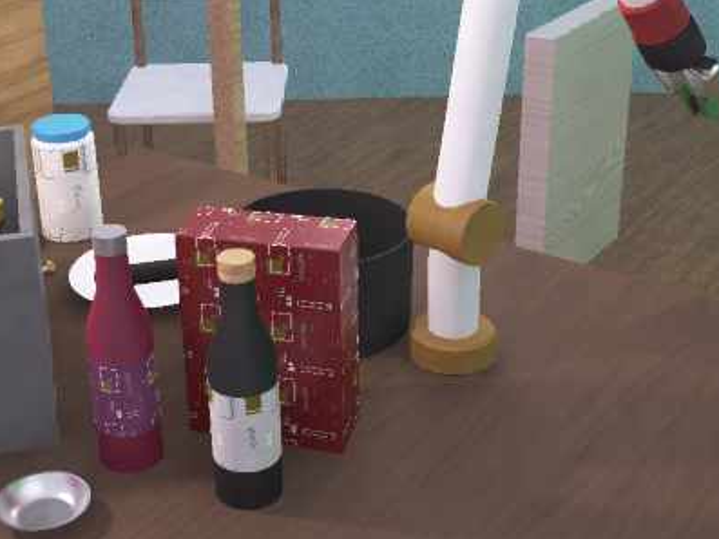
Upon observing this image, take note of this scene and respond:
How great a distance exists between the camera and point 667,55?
1409 millimetres

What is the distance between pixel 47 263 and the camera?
1469mm

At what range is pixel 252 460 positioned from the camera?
3.448 feet

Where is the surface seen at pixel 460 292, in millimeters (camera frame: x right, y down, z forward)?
(100, 22, 1243)

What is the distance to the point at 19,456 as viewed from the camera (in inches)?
44.92

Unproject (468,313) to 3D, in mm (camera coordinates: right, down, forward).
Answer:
(108, 44, 1257)

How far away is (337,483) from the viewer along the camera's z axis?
3.638 ft

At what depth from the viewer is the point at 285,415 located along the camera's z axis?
45.03 inches

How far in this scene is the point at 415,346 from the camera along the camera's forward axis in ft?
4.191

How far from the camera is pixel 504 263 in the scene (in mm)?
1496

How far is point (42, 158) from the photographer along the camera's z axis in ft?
4.912
